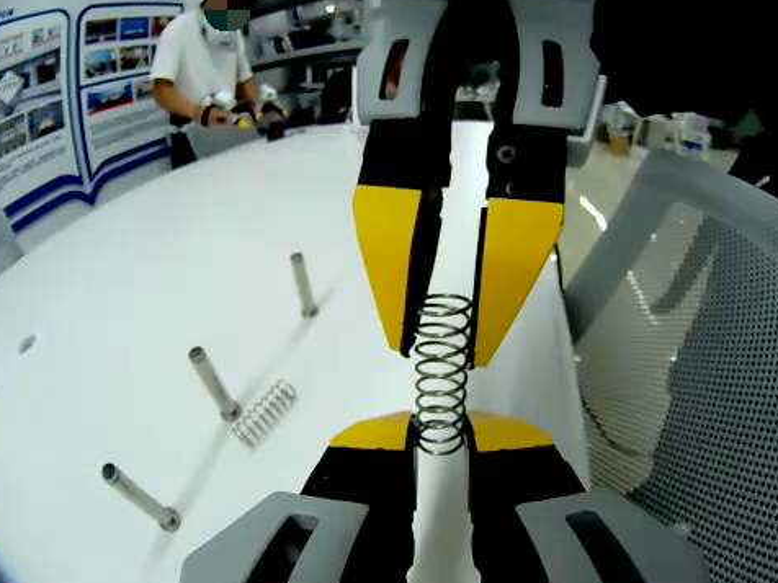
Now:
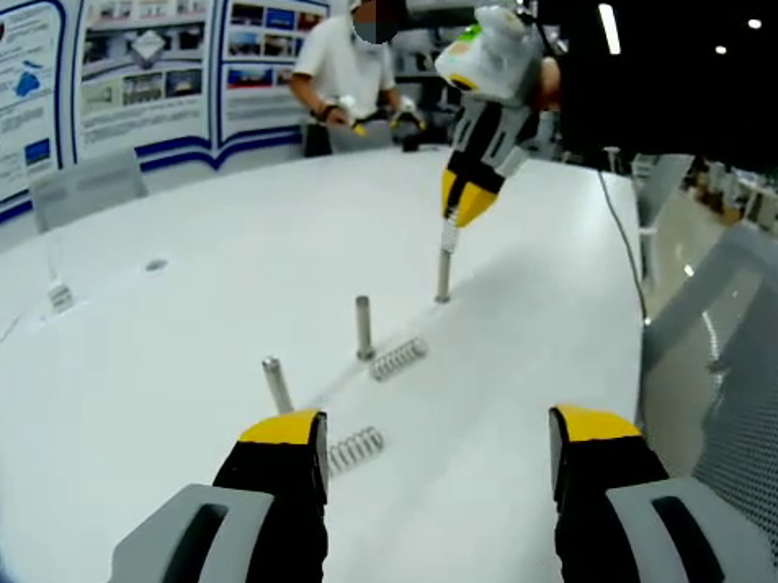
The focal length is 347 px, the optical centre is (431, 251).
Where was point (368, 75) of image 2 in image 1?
[224, 70]
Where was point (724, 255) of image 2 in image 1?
[651, 189]
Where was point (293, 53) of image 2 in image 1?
[149, 61]
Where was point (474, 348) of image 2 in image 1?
[357, 371]
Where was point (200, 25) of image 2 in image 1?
[55, 53]
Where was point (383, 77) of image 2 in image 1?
[239, 69]
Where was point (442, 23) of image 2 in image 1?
[299, 1]
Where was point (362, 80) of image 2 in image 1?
[218, 76]
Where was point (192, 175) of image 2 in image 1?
[66, 219]
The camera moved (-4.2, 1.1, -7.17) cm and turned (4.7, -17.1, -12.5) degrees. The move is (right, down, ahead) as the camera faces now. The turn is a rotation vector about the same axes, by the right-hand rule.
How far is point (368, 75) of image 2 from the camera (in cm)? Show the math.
Same point in image 1: (224, 70)
Lens distortion: too large to triangulate
Depth ~ 138.5 cm
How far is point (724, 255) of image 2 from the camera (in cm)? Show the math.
Same point in image 1: (651, 189)
Lens distortion: too large to triangulate
Depth ~ 24.9 cm
